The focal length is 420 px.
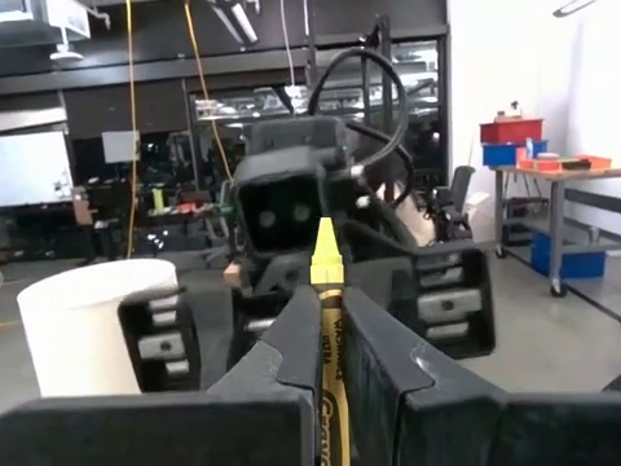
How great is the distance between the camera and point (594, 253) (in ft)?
10.511

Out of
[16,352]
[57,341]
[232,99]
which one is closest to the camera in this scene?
[57,341]

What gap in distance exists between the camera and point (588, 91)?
11.572ft

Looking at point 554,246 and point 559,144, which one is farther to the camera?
point 559,144

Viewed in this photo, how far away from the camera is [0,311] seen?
128.79 inches

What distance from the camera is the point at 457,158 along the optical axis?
3.769 metres

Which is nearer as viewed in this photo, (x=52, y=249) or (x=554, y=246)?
(x=554, y=246)

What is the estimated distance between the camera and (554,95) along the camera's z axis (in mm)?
3681

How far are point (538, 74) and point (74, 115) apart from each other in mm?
4005

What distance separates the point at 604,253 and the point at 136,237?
144.60 inches

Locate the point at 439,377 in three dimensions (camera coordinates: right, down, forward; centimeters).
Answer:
(1.9, 2.1, 6.3)

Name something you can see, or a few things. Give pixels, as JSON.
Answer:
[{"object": "yellow crayon", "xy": [326, 259]}]

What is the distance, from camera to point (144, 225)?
3451 millimetres

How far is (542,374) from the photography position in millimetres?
2217

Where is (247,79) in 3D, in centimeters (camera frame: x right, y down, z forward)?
(-54.0, -130.8, 356.1)

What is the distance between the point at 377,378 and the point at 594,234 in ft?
12.579

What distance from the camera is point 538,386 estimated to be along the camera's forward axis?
2.119 meters

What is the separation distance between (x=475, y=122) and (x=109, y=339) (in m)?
3.865
